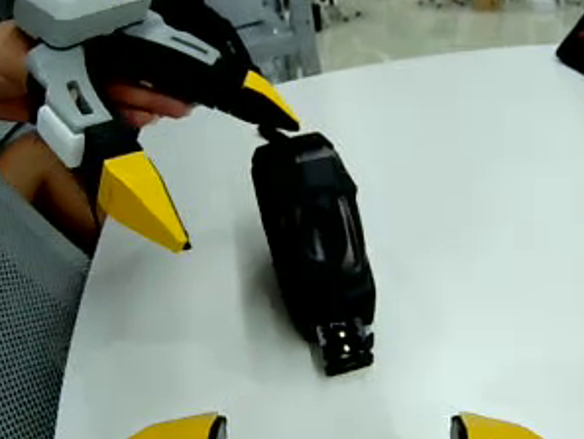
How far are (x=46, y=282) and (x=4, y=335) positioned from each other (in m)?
0.062

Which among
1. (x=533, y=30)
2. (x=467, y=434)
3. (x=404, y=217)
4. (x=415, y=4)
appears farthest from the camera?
(x=415, y=4)

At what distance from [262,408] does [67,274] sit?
204mm

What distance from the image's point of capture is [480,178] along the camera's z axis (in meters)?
0.284

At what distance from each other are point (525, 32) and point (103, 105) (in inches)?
129.26

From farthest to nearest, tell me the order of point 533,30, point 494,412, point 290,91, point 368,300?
point 533,30
point 290,91
point 368,300
point 494,412

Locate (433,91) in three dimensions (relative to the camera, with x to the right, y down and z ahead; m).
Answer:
(0.155, -0.143, 0.428)

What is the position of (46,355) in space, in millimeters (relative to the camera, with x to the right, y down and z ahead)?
(-174, 94, 245)

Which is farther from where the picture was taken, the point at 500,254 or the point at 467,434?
the point at 500,254

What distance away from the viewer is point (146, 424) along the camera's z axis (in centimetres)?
18.6

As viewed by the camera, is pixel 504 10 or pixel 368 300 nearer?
pixel 368 300

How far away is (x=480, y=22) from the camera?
282.9cm

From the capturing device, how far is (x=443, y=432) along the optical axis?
155 millimetres

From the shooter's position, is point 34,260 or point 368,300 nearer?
point 368,300

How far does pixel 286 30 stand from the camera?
1.028 m

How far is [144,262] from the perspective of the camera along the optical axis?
29.5 centimetres

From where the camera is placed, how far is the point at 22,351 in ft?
0.743

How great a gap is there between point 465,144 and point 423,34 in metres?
2.837

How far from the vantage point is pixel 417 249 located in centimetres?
24.5

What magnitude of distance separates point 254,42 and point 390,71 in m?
0.616

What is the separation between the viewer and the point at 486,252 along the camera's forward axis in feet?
0.750

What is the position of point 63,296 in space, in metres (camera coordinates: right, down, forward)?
(-0.177, 0.059, 0.284)

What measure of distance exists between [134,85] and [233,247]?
127 mm
